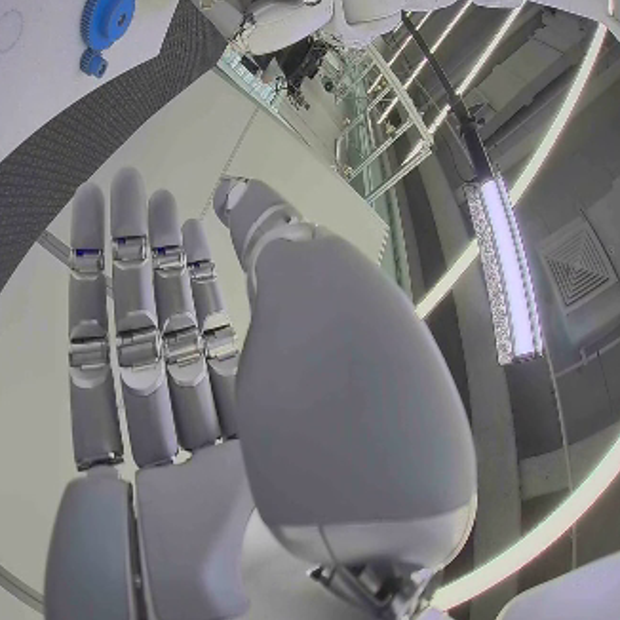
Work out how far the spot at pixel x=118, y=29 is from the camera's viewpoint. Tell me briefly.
Maybe 12.0 centimetres.
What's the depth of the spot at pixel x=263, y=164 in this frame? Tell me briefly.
Somewhere near 105.7 centimetres.
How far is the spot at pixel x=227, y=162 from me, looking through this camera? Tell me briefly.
97.3 centimetres or so.
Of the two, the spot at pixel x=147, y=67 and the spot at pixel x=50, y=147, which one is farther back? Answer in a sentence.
I'd go with the spot at pixel x=147, y=67.
